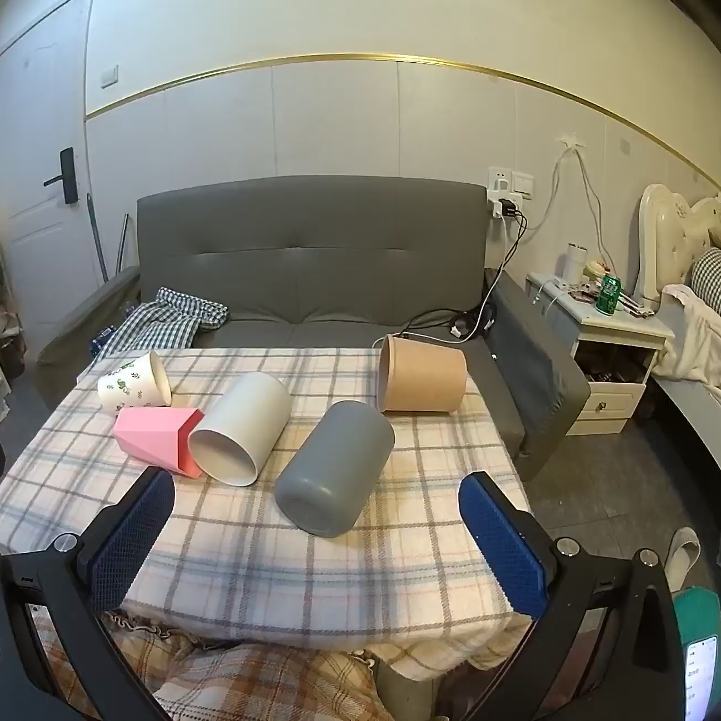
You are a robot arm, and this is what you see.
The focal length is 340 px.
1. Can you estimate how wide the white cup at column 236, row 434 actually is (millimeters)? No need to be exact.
69 millimeters.
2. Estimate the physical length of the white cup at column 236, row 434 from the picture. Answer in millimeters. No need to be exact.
117 millimeters.
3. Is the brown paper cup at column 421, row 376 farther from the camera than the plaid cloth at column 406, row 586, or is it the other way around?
The brown paper cup.
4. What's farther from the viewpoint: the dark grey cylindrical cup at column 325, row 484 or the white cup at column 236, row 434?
The white cup.
